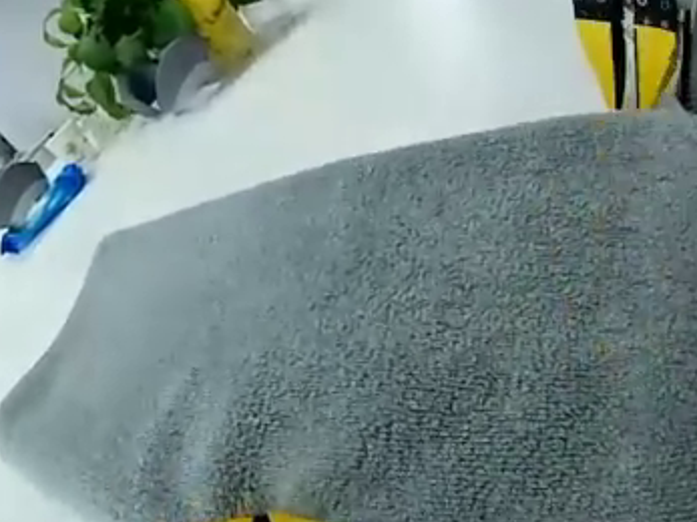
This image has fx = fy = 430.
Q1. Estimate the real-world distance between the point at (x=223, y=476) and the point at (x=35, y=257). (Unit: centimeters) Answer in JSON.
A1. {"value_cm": 46.7}

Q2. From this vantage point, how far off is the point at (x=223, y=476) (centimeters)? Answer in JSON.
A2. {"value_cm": 11.5}

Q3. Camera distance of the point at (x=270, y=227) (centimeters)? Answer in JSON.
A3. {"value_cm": 19.4}

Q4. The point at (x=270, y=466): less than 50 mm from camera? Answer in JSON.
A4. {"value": false}

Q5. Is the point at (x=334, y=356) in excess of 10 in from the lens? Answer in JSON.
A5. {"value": false}

